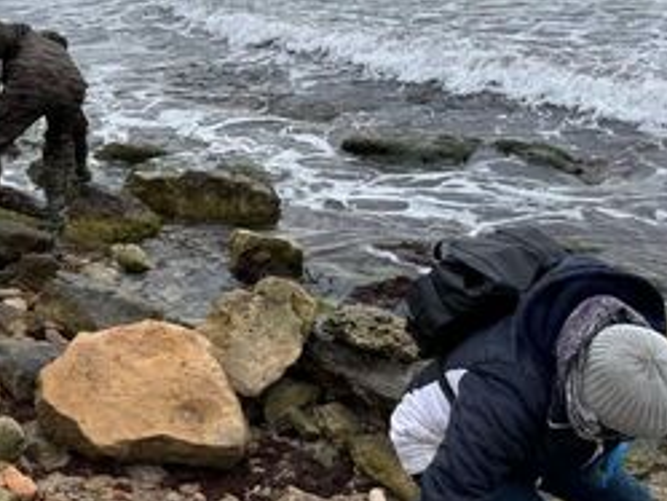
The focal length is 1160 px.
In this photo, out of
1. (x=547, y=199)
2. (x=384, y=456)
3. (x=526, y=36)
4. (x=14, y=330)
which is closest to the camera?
(x=384, y=456)

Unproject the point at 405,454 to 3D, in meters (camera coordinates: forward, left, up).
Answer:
(3.20, -0.19, -0.55)

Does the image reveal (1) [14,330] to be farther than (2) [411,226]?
No

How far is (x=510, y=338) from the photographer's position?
114 inches

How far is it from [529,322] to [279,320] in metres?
2.62

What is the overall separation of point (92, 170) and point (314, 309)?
14.3 feet

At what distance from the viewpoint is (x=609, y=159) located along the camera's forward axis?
1033cm

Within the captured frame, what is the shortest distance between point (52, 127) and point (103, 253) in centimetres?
118

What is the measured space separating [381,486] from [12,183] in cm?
519

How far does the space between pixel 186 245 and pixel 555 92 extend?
591cm

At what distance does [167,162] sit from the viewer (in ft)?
32.0

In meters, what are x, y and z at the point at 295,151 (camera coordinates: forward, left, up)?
(10.46, 0.34, 0.89)

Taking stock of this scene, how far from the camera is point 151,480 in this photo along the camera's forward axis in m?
4.37

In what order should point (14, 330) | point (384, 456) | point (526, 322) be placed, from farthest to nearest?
point (14, 330) > point (384, 456) > point (526, 322)

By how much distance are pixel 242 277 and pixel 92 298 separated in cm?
131

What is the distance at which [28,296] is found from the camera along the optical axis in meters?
6.50

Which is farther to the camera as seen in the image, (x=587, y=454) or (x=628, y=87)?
(x=628, y=87)

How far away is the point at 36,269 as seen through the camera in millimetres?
6714

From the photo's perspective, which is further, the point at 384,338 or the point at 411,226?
the point at 411,226

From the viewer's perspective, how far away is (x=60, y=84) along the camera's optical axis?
25.6 feet

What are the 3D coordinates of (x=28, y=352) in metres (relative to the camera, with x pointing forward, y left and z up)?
(5.03, 1.35, -0.46)

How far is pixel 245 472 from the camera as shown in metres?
4.63

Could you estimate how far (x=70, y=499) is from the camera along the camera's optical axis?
4.04 metres
